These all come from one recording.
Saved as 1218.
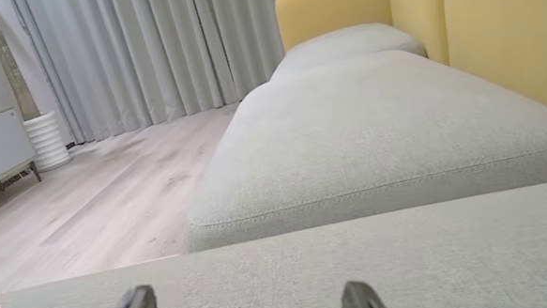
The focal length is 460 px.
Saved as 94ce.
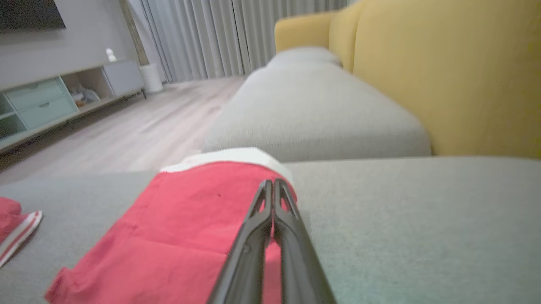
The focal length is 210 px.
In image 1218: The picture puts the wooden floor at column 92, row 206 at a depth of 2.082 metres.
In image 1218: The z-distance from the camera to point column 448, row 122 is 0.678 metres.
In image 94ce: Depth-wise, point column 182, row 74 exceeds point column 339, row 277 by 3.301 metres.
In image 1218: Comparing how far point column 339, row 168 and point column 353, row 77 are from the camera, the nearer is point column 339, row 168.
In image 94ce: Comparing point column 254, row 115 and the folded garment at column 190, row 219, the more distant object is point column 254, row 115.
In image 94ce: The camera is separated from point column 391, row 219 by 0.202 metres.
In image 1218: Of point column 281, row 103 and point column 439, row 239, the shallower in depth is point column 439, row 239.
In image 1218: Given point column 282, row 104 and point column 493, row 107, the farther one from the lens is point column 282, row 104.
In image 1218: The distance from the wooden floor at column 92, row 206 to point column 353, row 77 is 1.408 metres.
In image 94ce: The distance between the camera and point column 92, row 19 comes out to 2.264 metres.
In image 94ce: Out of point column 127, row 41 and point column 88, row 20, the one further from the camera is point column 127, row 41.
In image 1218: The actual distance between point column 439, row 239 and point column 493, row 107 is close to 0.431 metres.
